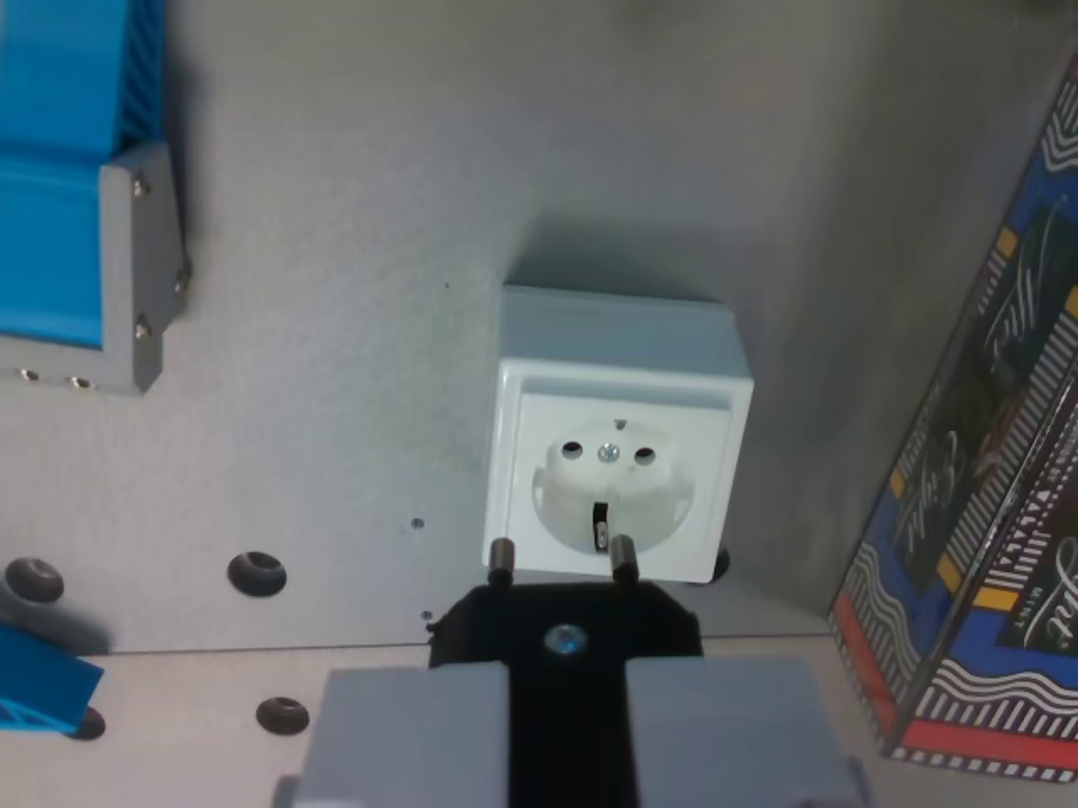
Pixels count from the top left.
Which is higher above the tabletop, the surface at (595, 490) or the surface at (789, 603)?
The surface at (595, 490)

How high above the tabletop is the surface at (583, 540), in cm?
Approximately 4.4 cm

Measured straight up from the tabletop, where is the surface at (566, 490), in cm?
Approximately 3.5 cm

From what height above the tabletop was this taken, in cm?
Approximately 25.9 cm

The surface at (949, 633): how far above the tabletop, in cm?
Approximately 5.9 cm

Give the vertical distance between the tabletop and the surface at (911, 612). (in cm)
Approximately 4.4 cm

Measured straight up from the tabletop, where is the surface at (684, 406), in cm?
Approximately 4.9 cm

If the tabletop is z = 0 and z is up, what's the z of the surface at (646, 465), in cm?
Approximately 3.3 cm

